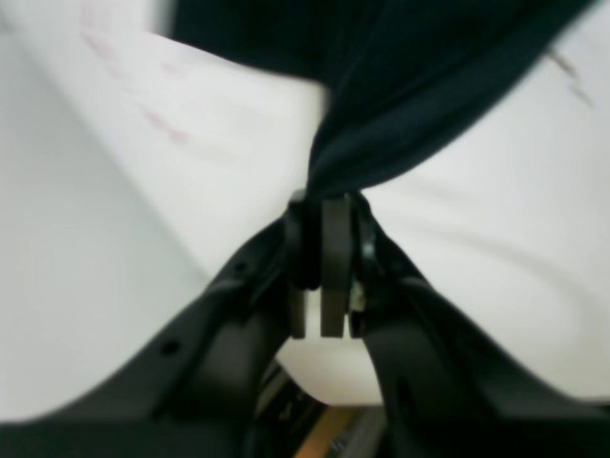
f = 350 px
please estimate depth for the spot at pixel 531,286 0.195 metres, roughly.
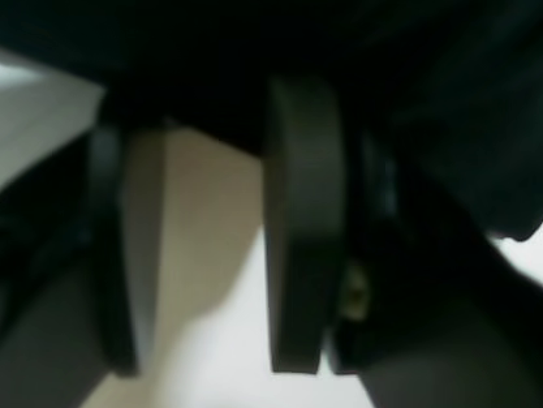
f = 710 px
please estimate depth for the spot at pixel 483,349 0.071 metres, roughly.
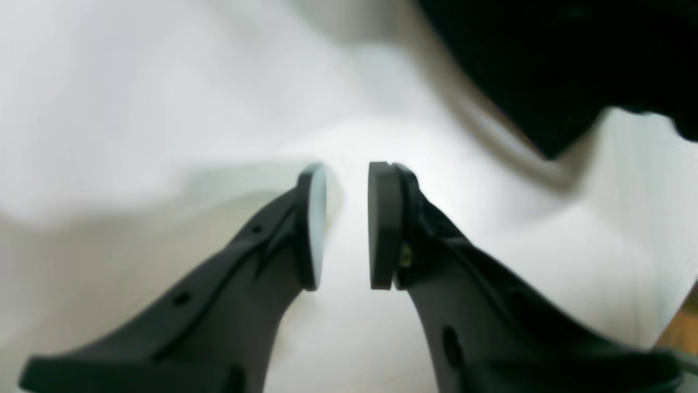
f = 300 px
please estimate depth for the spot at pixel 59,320 0.108 metres, roughly.
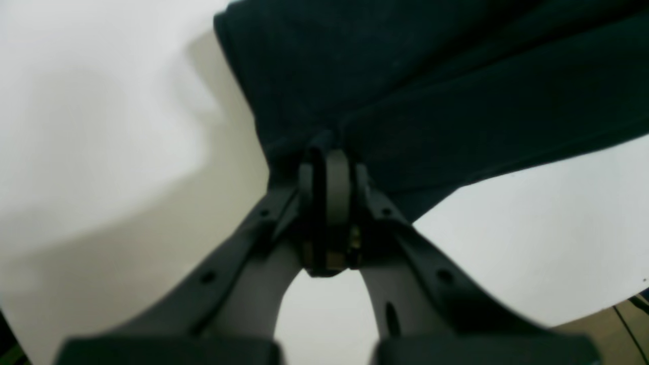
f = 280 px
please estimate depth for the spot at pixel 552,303 0.179 metres, roughly.
